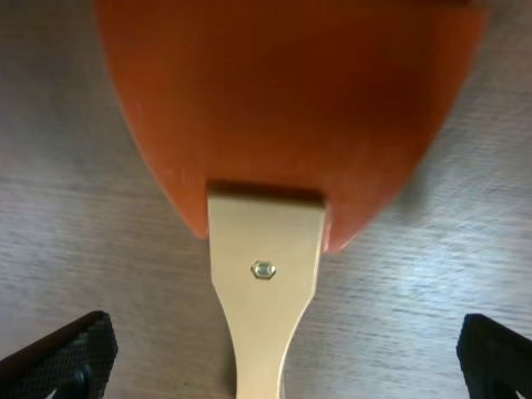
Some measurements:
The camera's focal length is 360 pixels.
1. Report the horizontal and vertical correction that brings the gripper in line with the unpacked orange spatula.
Right 0.1 cm; up 5.7 cm.
